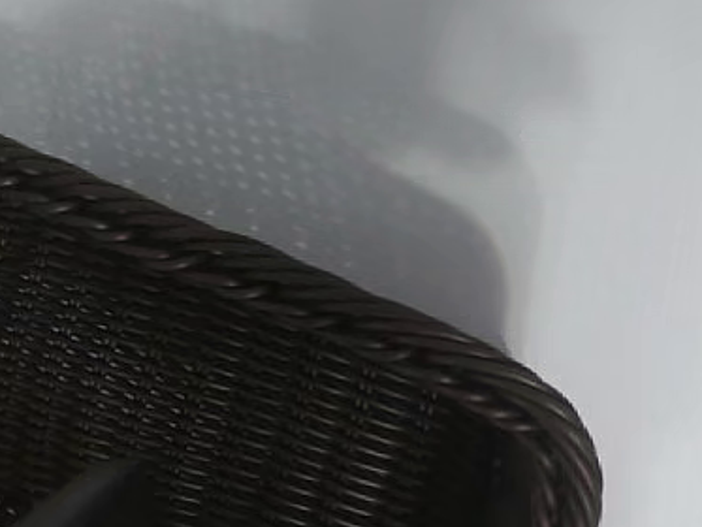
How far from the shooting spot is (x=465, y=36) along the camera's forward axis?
331 mm

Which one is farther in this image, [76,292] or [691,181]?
[76,292]

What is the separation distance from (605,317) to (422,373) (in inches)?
3.15

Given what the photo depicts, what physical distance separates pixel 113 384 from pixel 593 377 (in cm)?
20.4

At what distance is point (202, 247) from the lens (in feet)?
0.951

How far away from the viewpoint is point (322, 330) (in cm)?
28.0

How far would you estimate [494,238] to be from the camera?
327mm

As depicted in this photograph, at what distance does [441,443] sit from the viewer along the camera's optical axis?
354 mm

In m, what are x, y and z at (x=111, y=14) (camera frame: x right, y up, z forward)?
(-0.094, 0.098, 0.392)

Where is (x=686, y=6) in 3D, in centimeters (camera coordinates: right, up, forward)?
(10.8, 8.3, 30.8)

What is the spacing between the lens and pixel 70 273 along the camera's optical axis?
423mm

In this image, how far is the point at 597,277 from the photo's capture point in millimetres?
315

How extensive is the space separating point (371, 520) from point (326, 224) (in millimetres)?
113

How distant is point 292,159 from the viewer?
0.364m

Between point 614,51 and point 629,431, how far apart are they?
0.411 feet

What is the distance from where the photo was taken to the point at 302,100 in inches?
14.30

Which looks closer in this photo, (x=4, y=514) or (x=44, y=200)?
(x=44, y=200)

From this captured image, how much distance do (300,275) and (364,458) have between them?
11.1cm

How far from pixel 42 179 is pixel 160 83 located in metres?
0.092

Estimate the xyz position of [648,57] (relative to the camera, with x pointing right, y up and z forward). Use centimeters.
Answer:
(9.7, 6.7, 31.1)
